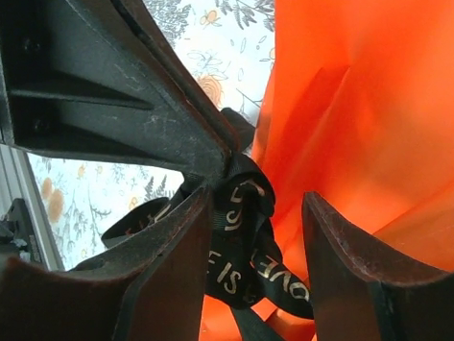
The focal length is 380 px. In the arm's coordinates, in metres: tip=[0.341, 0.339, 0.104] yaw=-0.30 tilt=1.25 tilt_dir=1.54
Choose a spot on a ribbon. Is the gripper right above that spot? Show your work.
Ribbon: pixel (241, 242)
Going straight down, the gripper lands at: (328, 211)
Offset right in the picture ≈ -0.017 m
Offset up in the picture ≈ -0.017 m
Picture right, in the arm's axes = (cos(yaw), sin(yaw)) = (cos(-0.30), sin(-0.30)) = (0.955, -0.296)
Picture up, in the arm's axes = (-sin(yaw), cos(yaw)) = (0.296, 0.955)
Move = offset right * picture right + offset up * picture up = -0.017 * (0.955, -0.296) + (-0.017) * (0.296, 0.955) = (-0.021, -0.011) m
Goal = tip + move = (0.341, 0.339) + (-0.021, -0.011) = (0.320, 0.328) m
Distance to move = sqrt((-0.021)^2 + (-0.011)^2) = 0.024 m
Lined up (within 0.02 m)? 0.024 >= 0.02, so no
